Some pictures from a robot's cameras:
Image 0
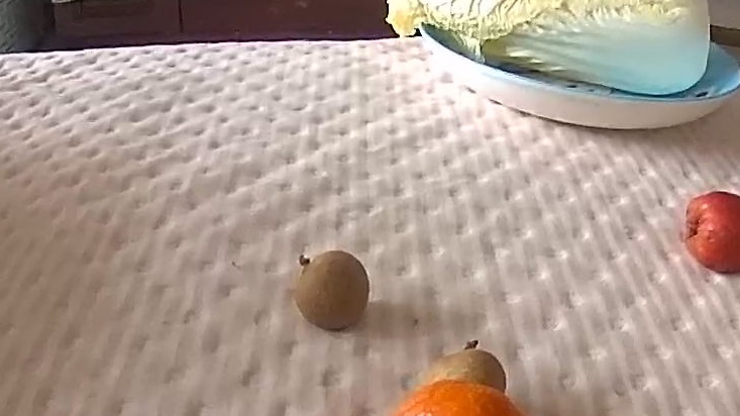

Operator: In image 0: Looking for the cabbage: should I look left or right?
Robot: right
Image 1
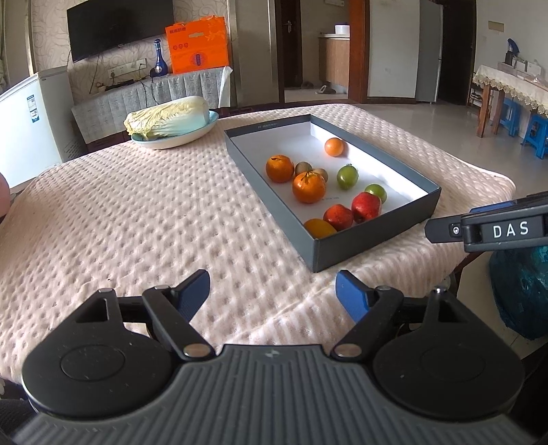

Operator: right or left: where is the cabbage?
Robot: left
